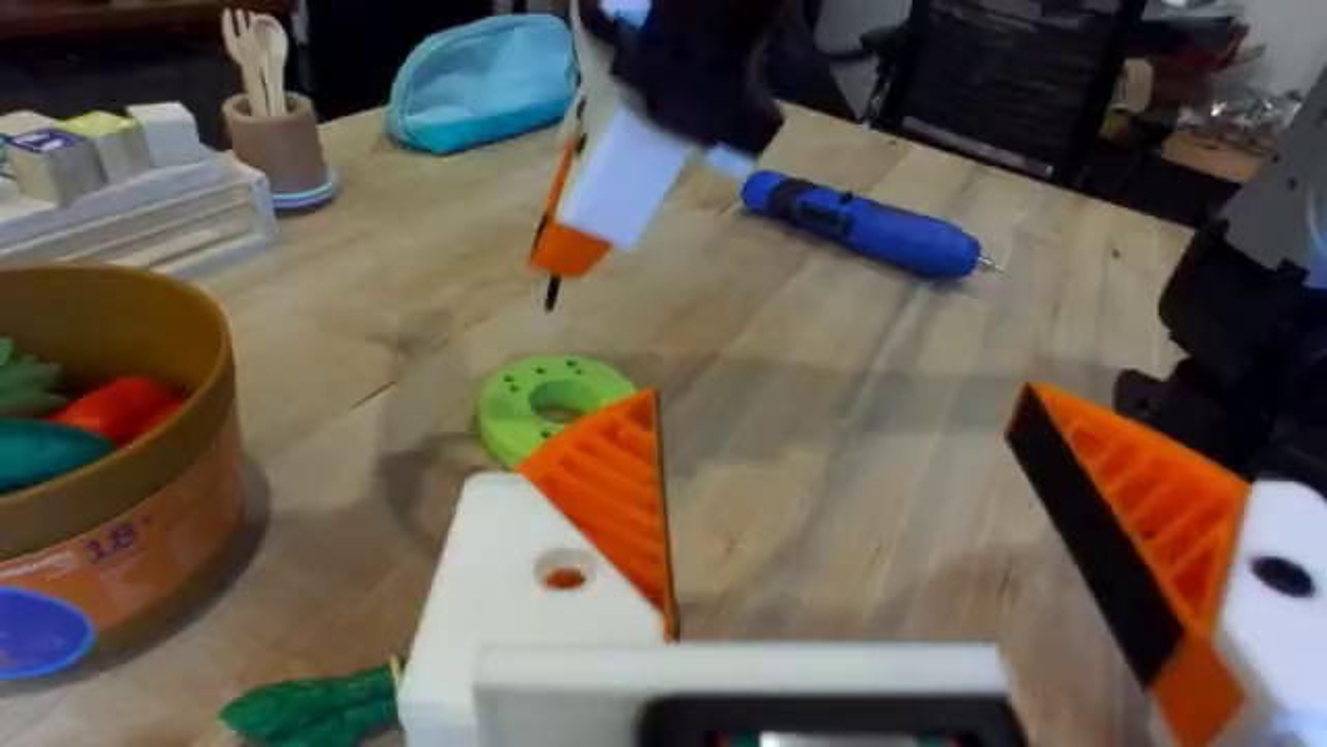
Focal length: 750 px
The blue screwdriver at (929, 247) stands 4.0 cm high.
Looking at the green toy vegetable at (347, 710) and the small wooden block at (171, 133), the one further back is the small wooden block.
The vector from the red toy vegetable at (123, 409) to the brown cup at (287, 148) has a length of 30.0 cm.
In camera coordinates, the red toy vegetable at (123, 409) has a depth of 29.4 cm.
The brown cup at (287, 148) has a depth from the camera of 53.2 cm.
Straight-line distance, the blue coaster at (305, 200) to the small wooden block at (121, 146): 12.1 cm.
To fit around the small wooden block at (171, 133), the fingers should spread 3.0 cm.
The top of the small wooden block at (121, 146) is 8.0 cm above the table.
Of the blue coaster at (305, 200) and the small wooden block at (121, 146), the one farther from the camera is the blue coaster.
